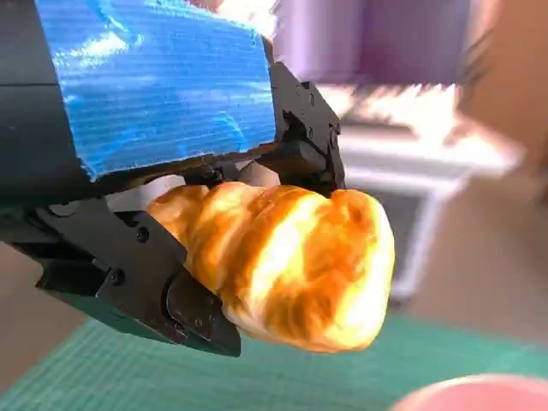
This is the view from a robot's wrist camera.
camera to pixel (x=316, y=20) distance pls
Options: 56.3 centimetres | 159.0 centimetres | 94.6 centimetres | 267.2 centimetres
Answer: 94.6 centimetres
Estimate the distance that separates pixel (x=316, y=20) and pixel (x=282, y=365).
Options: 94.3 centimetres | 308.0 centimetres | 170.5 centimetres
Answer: 94.3 centimetres
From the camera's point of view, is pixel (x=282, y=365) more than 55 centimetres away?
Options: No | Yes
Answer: No
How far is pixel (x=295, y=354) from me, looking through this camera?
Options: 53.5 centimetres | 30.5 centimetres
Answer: 30.5 centimetres
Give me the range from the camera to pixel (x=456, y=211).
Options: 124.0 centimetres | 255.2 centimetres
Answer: 255.2 centimetres
